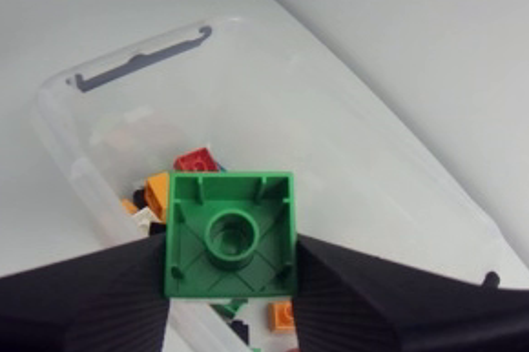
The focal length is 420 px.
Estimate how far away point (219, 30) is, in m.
0.33
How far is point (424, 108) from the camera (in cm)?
55.1
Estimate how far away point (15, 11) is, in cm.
56.1
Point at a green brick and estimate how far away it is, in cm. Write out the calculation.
Location: (223, 227)
Endpoints: (230, 172), (230, 296)
Size in pixels = 296 − 172 = 124 px
True size ≈ 3.1 cm
Depth = focal length × true size / size in pixels = 420 × 3.1 / 124 = 10.5 cm
